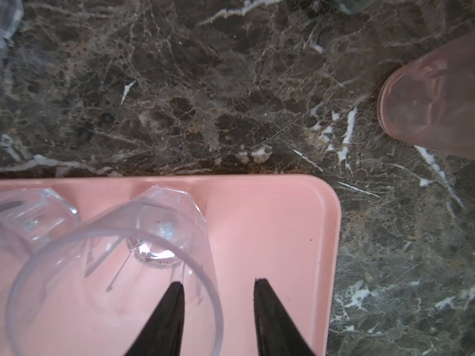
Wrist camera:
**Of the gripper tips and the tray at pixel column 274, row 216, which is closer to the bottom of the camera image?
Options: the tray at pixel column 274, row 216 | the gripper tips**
the gripper tips

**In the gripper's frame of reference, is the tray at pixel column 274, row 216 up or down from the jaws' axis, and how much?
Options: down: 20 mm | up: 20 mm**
down: 20 mm

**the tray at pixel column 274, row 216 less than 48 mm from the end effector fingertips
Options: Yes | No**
No

